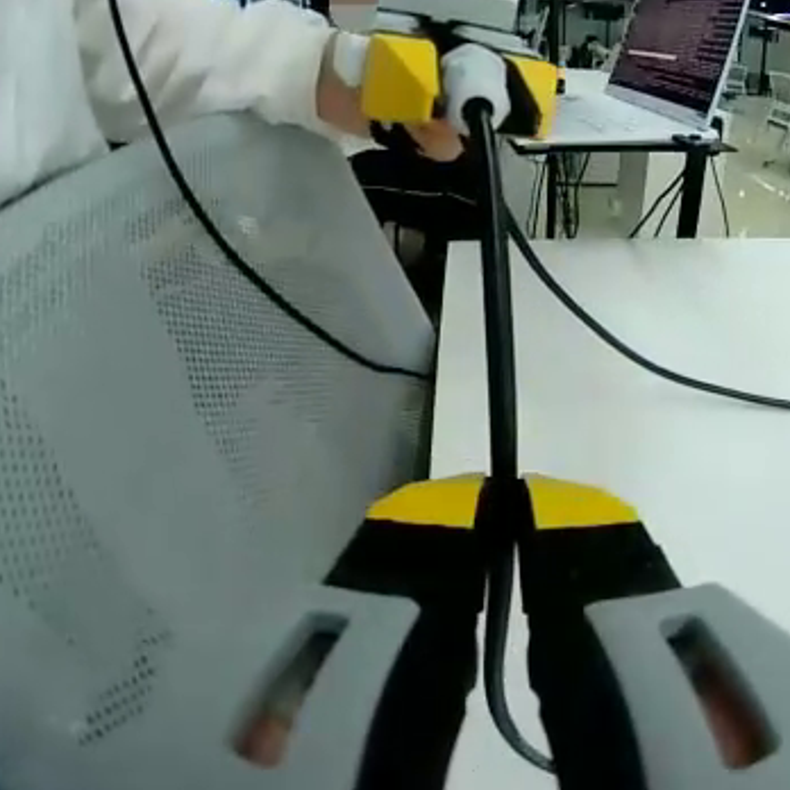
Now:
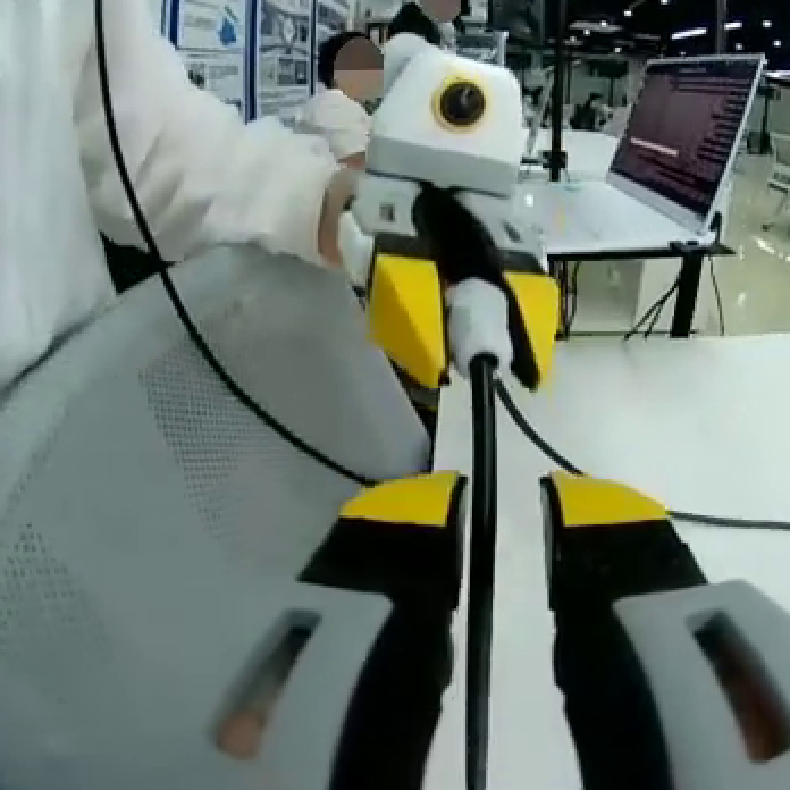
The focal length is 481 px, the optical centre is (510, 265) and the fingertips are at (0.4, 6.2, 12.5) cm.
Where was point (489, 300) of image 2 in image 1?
[485, 60]
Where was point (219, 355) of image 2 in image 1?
[217, 222]
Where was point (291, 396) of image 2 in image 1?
[294, 277]
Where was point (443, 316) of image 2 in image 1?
[439, 72]
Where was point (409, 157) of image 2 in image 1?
out of view
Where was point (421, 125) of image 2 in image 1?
out of view
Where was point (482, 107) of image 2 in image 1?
out of view
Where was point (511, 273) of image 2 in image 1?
[511, 55]
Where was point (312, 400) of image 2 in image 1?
[315, 283]
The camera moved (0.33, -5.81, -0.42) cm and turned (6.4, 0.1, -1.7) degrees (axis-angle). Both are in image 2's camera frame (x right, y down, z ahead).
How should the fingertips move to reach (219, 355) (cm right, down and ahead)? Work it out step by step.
Match in image 1: (217, 222)
Lens distortion: too large to triangulate
Depth ≈ 23.9 cm
Right of the camera ≈ -16.9 cm
Down from the camera ≈ 5.2 cm
Offset = (right, down, depth) - fingertips = (-16.9, 5.2, 23.9) - (0.4, 6.2, 12.5) = (-17.3, -1.0, 11.4) cm
If I closed now, would that point be between the fingertips? no
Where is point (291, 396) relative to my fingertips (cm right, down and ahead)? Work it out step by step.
Match in image 1: (294, 277)
Lens distortion: too large to triangulate
Depth ≈ 28.9 cm
Right of the camera ≈ -14.6 cm
Down from the camera ≈ 8.7 cm
Offset = (right, down, depth) - fingertips = (-14.6, 8.7, 28.9) - (0.4, 6.2, 12.5) = (-15.0, 2.5, 16.4) cm
If I closed now, would that point be between the fingertips? no
